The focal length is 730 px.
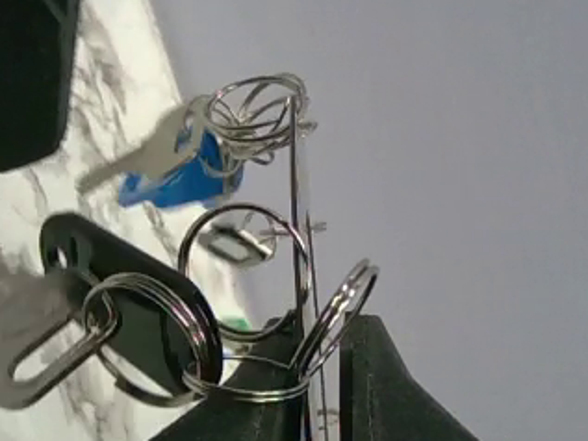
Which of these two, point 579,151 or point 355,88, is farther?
point 355,88

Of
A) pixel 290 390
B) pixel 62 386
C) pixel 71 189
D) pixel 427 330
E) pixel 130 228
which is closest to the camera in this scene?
pixel 290 390

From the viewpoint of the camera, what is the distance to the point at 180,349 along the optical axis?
0.12m

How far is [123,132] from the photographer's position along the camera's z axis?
0.59 meters

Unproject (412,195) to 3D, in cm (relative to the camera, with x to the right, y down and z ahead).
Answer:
(9.9, -2.1, 60.2)

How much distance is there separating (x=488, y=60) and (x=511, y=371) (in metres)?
0.26

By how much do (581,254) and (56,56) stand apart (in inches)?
20.16

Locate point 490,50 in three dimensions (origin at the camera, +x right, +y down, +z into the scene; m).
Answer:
(0.150, -0.129, 0.544)

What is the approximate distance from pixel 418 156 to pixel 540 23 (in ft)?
0.46

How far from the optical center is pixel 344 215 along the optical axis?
0.64m

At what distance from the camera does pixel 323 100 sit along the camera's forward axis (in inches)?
24.21

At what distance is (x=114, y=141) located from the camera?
0.57 metres

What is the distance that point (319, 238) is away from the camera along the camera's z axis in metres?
0.65

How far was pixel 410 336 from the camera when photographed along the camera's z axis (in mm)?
638

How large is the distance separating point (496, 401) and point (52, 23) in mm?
579

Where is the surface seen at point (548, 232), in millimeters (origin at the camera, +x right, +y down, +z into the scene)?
(201, 10, 561)

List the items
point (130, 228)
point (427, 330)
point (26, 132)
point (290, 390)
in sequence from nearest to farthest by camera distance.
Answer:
point (290, 390), point (26, 132), point (130, 228), point (427, 330)

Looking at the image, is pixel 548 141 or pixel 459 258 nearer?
pixel 548 141

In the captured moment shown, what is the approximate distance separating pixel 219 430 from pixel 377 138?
20.90 inches

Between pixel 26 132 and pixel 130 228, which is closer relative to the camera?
pixel 26 132

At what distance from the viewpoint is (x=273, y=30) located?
617 mm

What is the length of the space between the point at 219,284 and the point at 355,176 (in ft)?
0.51

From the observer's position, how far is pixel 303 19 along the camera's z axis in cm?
60.4
